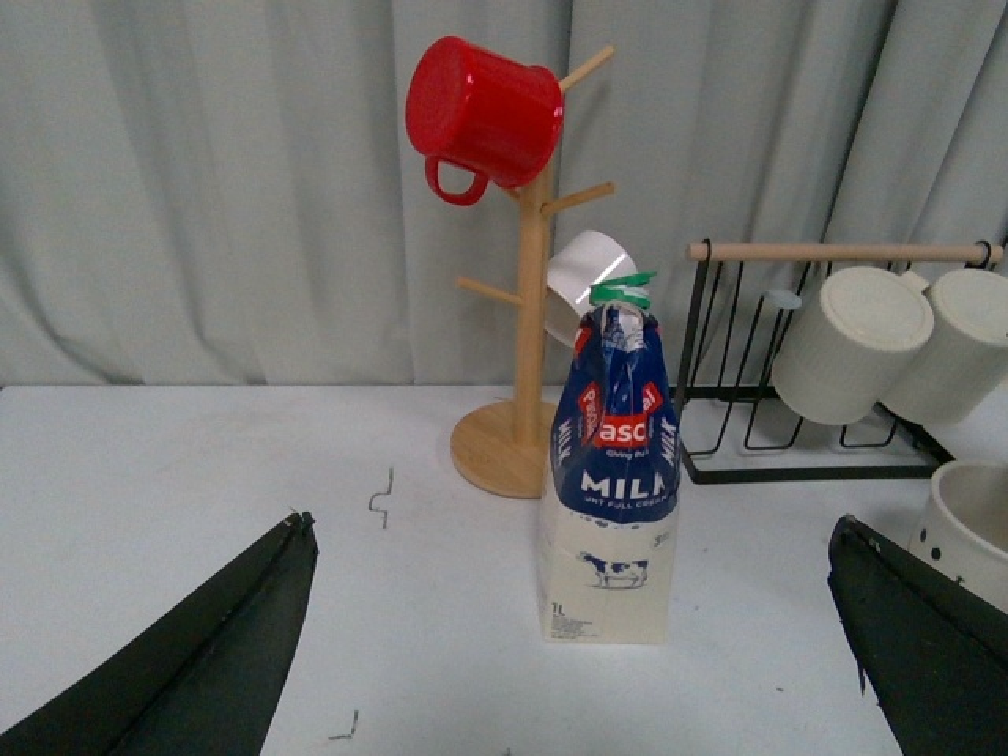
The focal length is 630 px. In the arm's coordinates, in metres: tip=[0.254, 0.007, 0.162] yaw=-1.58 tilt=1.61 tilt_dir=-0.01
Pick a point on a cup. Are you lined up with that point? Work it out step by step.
Cup: at (484, 114)
Spot straight below the gripper: below the picture
Gap right in the picture ≈ -0.021 m
Gap up in the picture ≈ 0.287 m
Picture right, in the arm's axes = (cos(yaw), sin(yaw)) = (cos(-1.58), sin(-1.58)) = (-0.009, -1.000)
Picture up, in the arm's axes = (-sin(yaw), cos(yaw)) = (1.000, -0.009)
Move = gap right × picture right + gap up × picture up = -0.021 × (-0.009, -1.000) + 0.287 × (1.000, -0.009) = (0.287, 0.018) m
Goal = tip + move = (0.254, 0.007) + (0.287, 0.018) = (0.541, 0.025) m
Length of the move = √(0.287² + 0.018²) = 0.288 m
Lined up (within 0.02 m)? 0.288 ≥ 0.02, so no
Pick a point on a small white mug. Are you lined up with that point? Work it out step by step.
Small white mug: at (592, 259)
Spot straight below the gripper: below the picture
Gap right in the picture ≈ 0.060 m
Gap up in the picture ≈ 0.381 m
Picture right, in the arm's axes = (cos(yaw), sin(yaw)) = (cos(-1.58), sin(-1.58)) = (-0.009, -1.000)
Picture up, in the arm's axes = (-sin(yaw), cos(yaw)) = (1.000, -0.009)
Move = gap right × picture right + gap up × picture up = 0.060 × (-0.009, -1.000) + 0.381 × (1.000, -0.009) = (0.380, -0.063) m
Goal = tip + move = (0.254, 0.007) + (0.380, -0.063) = (0.634, -0.056) m
Length of the move = √(0.380² + (-0.063)²) = 0.385 m
Lined up (within 0.02 m)? 0.385 ≥ 0.02, so no
